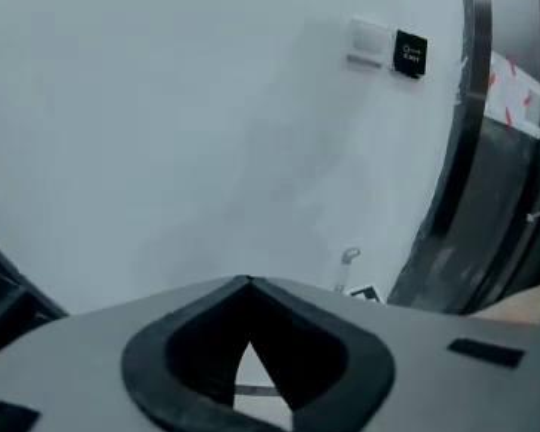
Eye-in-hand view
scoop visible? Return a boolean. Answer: False
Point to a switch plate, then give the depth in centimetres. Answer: x=367, y=43, 36.0 centimeters
